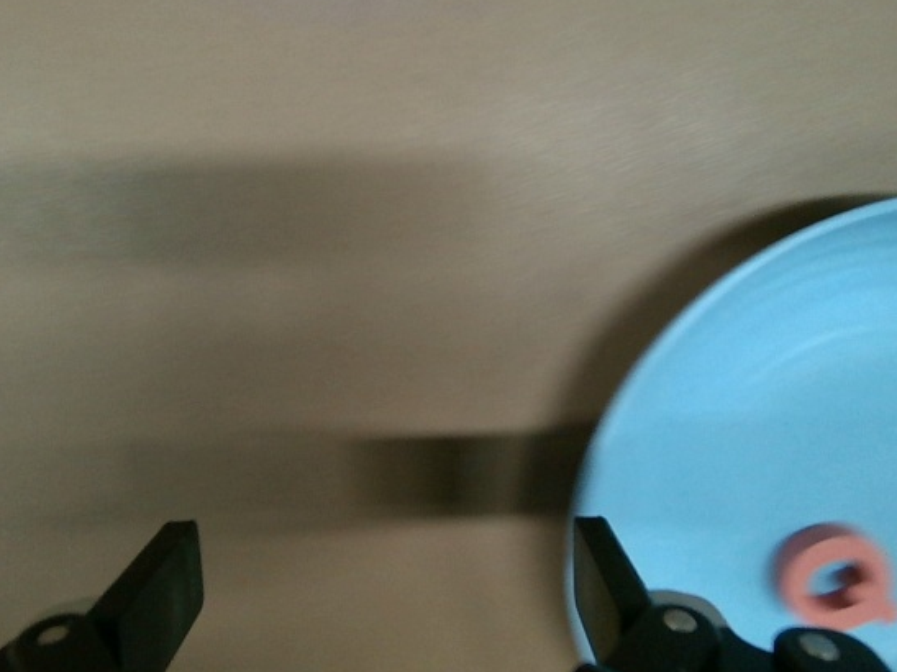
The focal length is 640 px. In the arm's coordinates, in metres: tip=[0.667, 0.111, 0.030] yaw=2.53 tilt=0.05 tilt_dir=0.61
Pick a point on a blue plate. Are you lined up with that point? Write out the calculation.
Blue plate: at (787, 390)
Where the gripper would land: (396, 469)
Offset right in the image ≈ 0.119 m
Offset up in the image ≈ 0.025 m
Image right, in the arm's axes = (cos(yaw), sin(yaw)) = (cos(2.53), sin(2.53)) = (-0.819, 0.574)
Image up, in the arm's axes = (-sin(yaw), cos(yaw)) = (-0.574, -0.819)
Move = offset right × image right + offset up × image up = 0.119 × (-0.819, 0.574) + 0.025 × (-0.574, -0.819) = (-0.112, 0.048) m
New position = tip + move = (0.667, 0.111) + (-0.112, 0.048) = (0.555, 0.159) m
Length of the move = √((-0.112)² + 0.048²) = 0.122 m
Lined up (within 0.02 m)? 0.122 ≥ 0.02, so no
